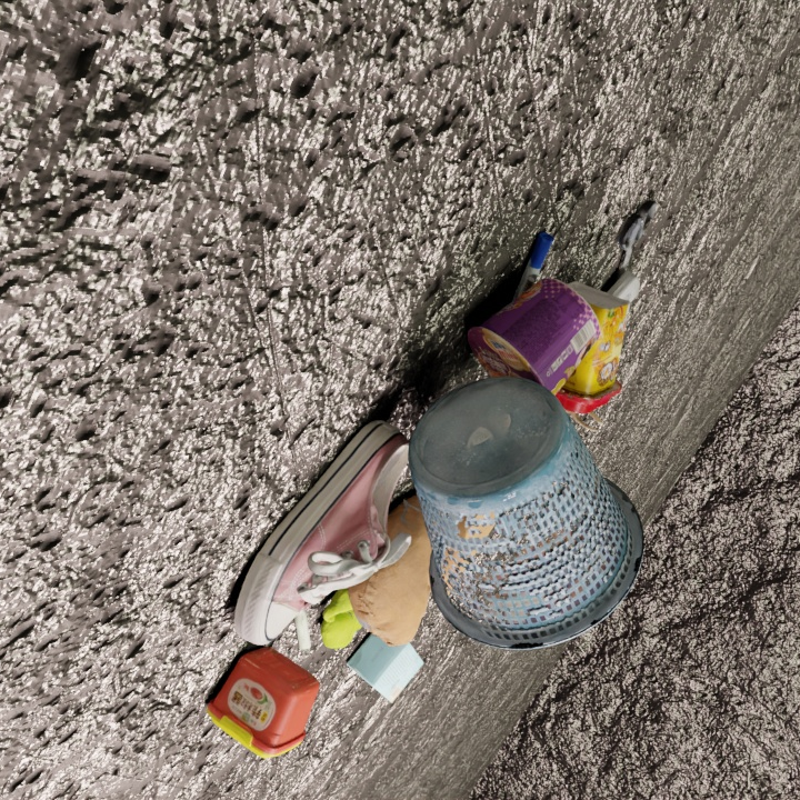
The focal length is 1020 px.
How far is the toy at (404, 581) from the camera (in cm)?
116.7
